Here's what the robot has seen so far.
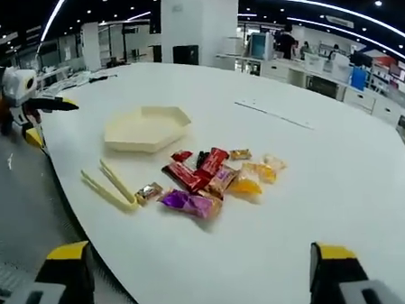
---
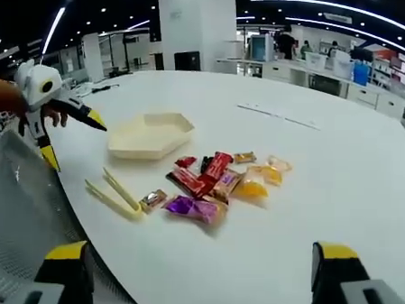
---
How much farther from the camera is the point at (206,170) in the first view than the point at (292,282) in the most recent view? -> 15.8 cm
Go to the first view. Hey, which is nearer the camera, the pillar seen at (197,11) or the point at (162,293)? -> The point at (162,293)
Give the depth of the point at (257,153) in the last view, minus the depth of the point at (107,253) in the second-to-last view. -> 19.2 cm
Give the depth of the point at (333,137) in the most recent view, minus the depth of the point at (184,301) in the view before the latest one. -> 28.8 cm
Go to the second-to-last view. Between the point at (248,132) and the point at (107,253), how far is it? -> 40.5 cm
